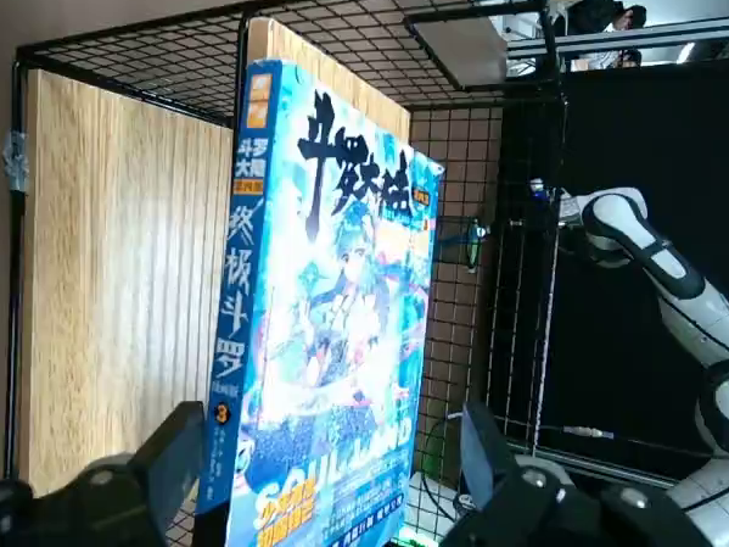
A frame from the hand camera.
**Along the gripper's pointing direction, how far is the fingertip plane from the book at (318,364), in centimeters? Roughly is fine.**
3

